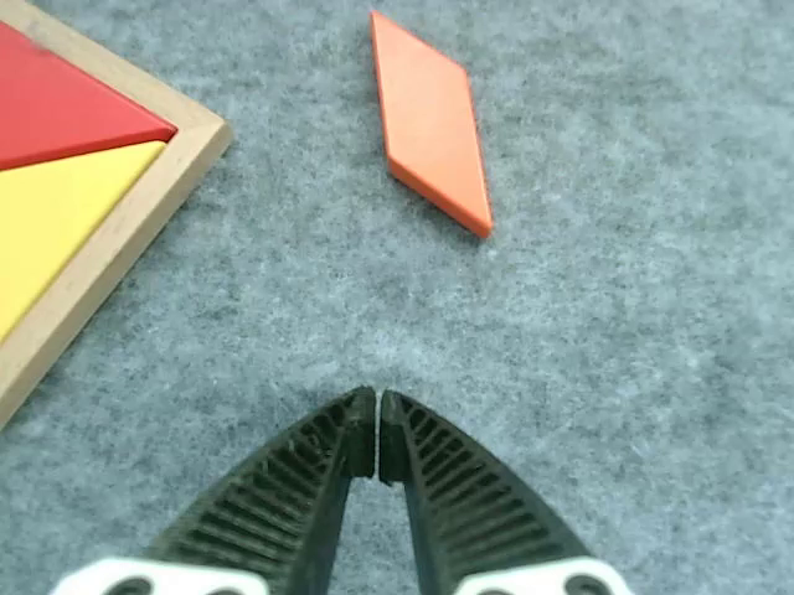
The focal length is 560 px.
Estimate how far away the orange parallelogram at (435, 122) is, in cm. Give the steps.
True span ~ 2.5 cm
Opposite edges: (385, 131), (474, 116)
Span in the image = sqrt((474 - 385)**2 + (131 - 116)**2) = 90 px
Distance from the camera = focal length * true span / span in the image = 560 * 2.5 / 90 = 15.6 cm
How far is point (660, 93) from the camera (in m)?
0.166
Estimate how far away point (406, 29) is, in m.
0.173
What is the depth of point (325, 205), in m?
0.159
